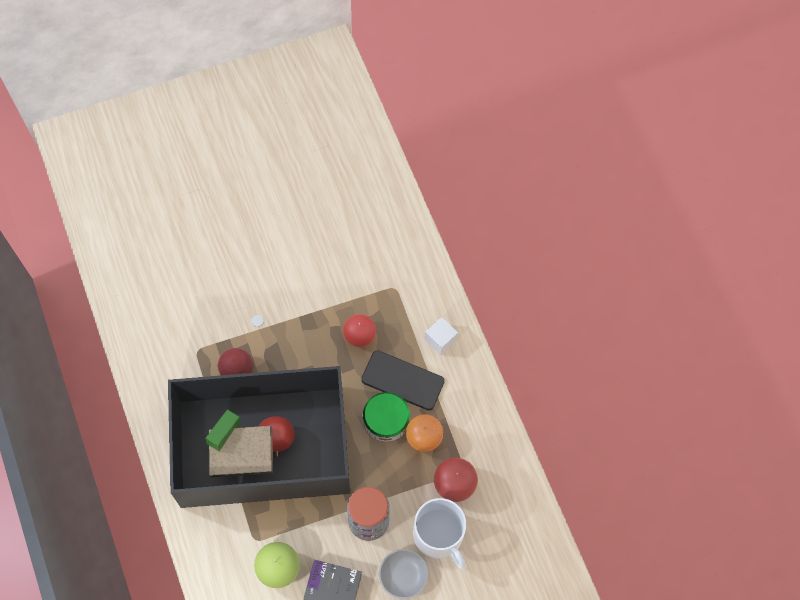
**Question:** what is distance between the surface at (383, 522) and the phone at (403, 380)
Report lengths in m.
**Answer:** 0.30 m.

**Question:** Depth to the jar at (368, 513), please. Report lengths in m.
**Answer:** 2.10 m.

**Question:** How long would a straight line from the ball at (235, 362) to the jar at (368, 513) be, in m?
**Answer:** 0.38 m.

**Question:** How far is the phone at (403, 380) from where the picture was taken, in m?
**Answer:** 2.31 m.

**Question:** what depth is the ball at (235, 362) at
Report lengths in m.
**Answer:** 2.25 m.

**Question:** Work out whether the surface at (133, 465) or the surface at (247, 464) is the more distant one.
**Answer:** The surface at (133, 465).

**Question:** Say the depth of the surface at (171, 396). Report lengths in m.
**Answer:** 2.18 m.

